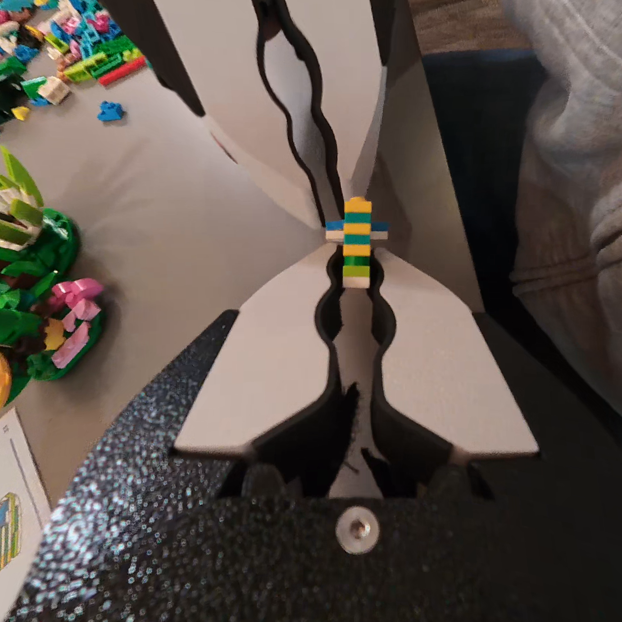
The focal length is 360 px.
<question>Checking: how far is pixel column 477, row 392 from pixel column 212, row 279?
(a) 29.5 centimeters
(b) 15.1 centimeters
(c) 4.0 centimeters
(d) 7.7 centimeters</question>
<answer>b</answer>
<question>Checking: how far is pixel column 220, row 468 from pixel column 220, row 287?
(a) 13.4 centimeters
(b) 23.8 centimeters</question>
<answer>a</answer>
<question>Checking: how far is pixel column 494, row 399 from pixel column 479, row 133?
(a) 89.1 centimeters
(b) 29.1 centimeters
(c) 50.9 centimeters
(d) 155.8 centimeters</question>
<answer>b</answer>
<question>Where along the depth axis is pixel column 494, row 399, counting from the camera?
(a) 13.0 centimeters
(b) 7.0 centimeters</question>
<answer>b</answer>
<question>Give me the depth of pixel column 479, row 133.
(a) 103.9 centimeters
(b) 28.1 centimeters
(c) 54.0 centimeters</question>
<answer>b</answer>
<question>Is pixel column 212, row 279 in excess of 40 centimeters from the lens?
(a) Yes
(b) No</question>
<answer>b</answer>
